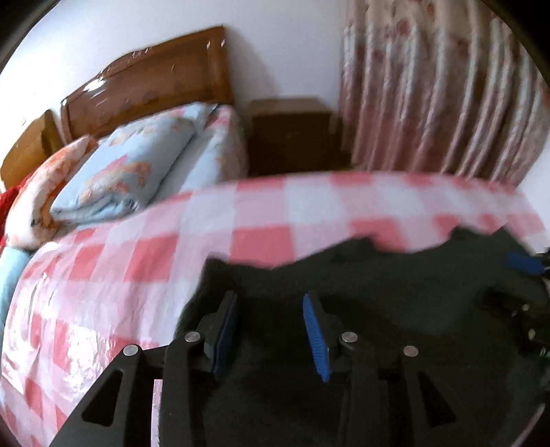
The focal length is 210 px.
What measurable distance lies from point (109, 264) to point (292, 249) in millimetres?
201

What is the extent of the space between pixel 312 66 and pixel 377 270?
1.47m

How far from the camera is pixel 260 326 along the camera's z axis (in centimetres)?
12.0

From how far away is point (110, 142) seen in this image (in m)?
0.69

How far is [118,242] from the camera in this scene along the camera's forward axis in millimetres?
206

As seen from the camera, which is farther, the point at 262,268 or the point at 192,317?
the point at 262,268

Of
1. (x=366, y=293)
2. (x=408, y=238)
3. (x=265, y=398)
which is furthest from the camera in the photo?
(x=408, y=238)

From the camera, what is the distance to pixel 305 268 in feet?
0.50

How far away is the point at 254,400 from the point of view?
0.10m

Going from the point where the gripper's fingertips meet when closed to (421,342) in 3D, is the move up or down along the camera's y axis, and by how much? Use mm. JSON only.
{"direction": "down", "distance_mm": 39}

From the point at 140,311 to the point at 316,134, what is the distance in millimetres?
1253

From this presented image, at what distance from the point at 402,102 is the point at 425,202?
0.72 metres

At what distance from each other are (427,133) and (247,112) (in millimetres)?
993

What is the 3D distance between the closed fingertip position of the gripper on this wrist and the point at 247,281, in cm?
2.0

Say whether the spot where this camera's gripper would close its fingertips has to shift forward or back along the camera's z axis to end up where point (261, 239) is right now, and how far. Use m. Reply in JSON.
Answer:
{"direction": "forward", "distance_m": 0.063}

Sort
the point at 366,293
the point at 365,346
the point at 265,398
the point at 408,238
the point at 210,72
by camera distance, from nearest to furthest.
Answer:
the point at 365,346 < the point at 265,398 < the point at 366,293 < the point at 408,238 < the point at 210,72

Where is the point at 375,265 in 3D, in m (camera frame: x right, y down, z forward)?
(0.080, 0.019, 0.147)

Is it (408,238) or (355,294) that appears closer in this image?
(355,294)

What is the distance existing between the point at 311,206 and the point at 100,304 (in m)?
0.24

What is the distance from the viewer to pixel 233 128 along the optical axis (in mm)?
962

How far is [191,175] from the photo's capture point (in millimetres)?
635

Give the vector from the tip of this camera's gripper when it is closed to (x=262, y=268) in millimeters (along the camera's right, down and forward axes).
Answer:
(-6, -15, 20)

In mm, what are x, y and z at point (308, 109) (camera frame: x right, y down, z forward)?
(212, -742, 1028)

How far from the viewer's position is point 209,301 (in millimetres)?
127

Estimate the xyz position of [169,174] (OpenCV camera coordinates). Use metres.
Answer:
(-0.355, -0.231, 0.656)

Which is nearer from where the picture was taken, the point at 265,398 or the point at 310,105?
the point at 265,398

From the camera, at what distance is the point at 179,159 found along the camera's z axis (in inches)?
28.23
